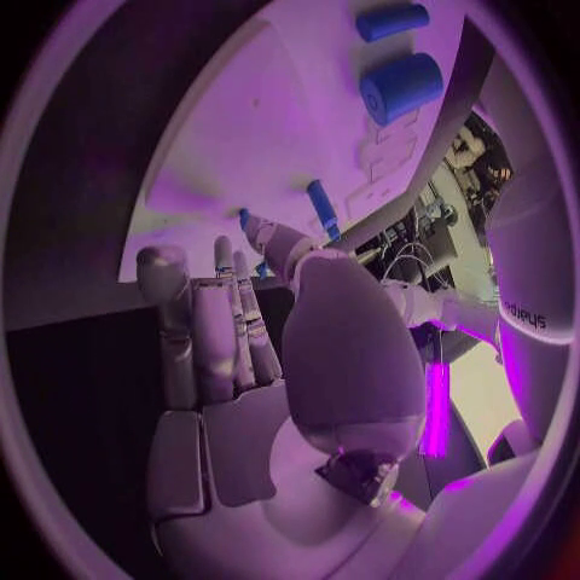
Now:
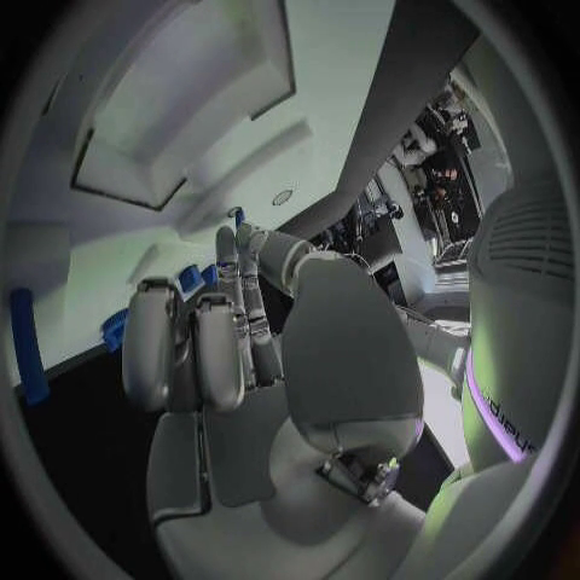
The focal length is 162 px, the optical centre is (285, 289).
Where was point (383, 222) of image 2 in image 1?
[438, 226]
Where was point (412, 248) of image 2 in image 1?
[468, 253]
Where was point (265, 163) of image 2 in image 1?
[388, 175]
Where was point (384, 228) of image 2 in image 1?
[440, 232]
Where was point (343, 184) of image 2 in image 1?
[411, 184]
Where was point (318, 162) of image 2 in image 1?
[402, 175]
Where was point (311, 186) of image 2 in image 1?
[395, 188]
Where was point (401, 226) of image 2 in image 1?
[456, 230]
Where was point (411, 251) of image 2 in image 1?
[467, 257]
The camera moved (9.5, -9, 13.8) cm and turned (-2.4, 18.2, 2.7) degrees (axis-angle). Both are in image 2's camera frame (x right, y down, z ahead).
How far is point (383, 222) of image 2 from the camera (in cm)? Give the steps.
Same point in image 1: (438, 226)
Lens distortion: too large to triangulate
Depth by eye ≈ 128.8 cm
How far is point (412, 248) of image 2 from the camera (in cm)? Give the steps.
Same point in image 1: (468, 253)
Lens distortion: too large to triangulate
Depth by eye ≈ 233.7 cm
